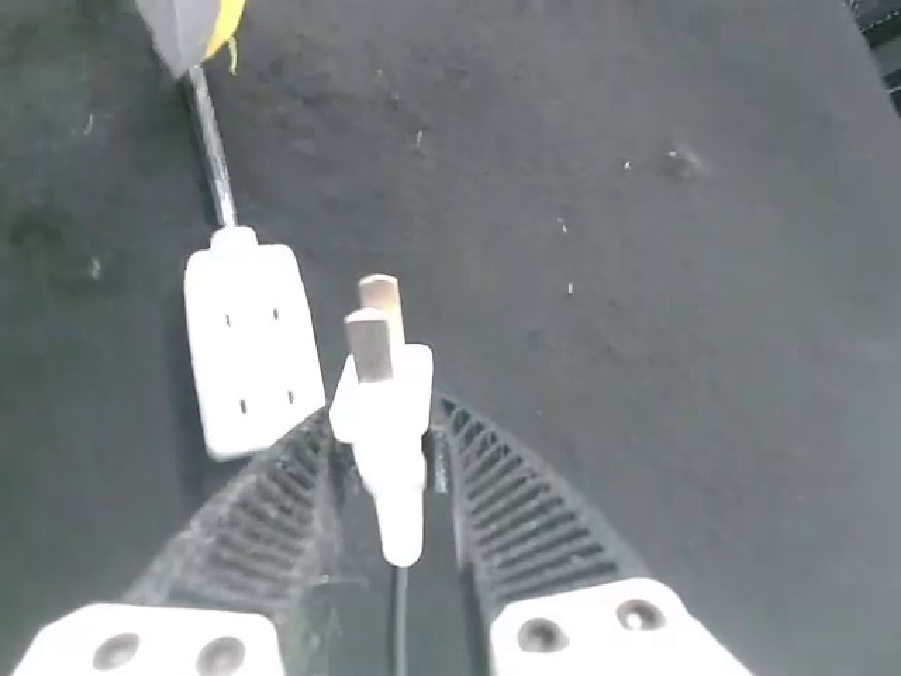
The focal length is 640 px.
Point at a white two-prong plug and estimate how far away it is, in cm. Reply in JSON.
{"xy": [383, 386], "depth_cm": 11.2}
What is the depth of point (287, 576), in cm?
8.3
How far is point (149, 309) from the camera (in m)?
0.172
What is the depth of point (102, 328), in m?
0.167
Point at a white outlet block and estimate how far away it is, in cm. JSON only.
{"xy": [247, 369], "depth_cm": 16.2}
